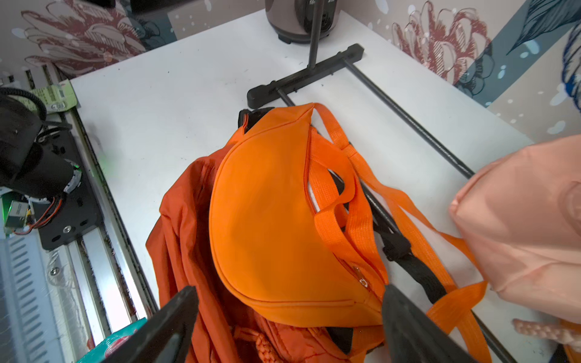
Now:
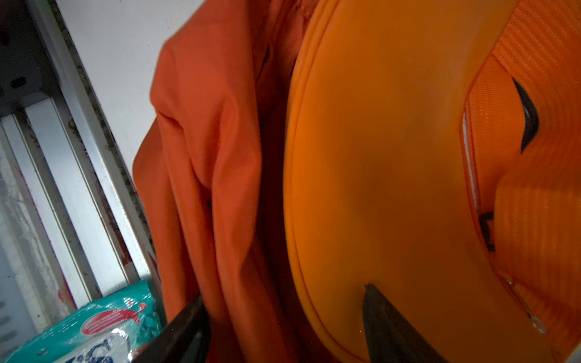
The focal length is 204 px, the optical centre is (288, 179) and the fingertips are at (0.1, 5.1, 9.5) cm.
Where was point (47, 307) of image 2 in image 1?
[78, 355]
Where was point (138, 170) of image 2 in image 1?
[150, 245]
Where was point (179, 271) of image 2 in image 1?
[169, 280]
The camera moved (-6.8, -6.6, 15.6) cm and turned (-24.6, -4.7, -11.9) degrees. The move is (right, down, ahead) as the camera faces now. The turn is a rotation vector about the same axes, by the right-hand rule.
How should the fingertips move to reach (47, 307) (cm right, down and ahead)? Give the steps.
Match in image 1: (78, 355)
Lens distortion: small
Corrected for the turn = (78, 355) rotated by (24.6, 4.7, 11.9) degrees = (126, 201)
Shift in y = 201 - 307 = -106 px
Pixels from centre = 201 - 179 = 22 px
Depth = (focal length × move down - pixels from centre × move ahead) / shift = (204 × (-6.6) - 22 × 15.6) / (-106) = (-1346.4 - 343.2) / (-106) = -1689.6 / (-106) = 15.9 cm
Right of the camera ≈ -18.9 cm
Down from the camera ≈ 9.4 cm
Offset = (right, down, depth) - fingertips = (-18.9, 9.4, 15.9) - (0.1, 5.1, 9.5) = (-19.0, 4.3, 6.4) cm
Between the fingers? no
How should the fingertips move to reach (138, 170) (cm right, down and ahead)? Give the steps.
Match in image 1: (150, 245)
Lens distortion: small, but non-square pixels can throw off triangulation
Depth by eye ≈ 10.7 cm
Right of the camera = (x - centre x) × depth / focal length = (138 - 288) × 10.7 / 204 = -7.9 cm
Down from the camera = (y - centre y) × depth / focal length = (170 - 179) × 10.7 / 204 = -0.5 cm
Offset = (right, down, depth) - fingertips = (-7.9, -0.5, 10.7) - (0.1, 5.1, 9.5) = (-8.0, -5.6, 1.2) cm
Between the fingers? no
